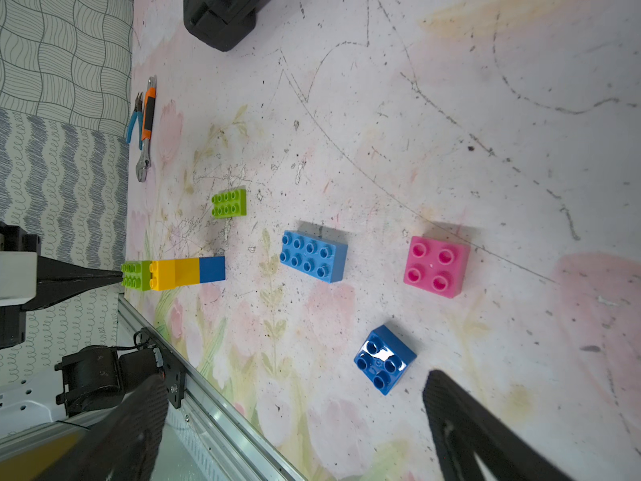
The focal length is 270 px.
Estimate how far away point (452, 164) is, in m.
0.185
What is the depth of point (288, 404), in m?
0.293
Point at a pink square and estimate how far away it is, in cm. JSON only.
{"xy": [436, 267], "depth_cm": 17.5}
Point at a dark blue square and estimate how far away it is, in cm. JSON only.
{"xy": [383, 358], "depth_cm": 19.9}
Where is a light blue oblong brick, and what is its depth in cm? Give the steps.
Location: (312, 256)
Endpoints: (281, 249), (344, 265)
Span in pixels = √((344 - 281)² + (265 - 249)²) = 65 px
Real span ≈ 6.5 cm
Distance from the camera = focal length · real span / span in pixels = 270 · 6.5 / 65 = 27.0 cm
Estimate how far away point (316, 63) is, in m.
0.267
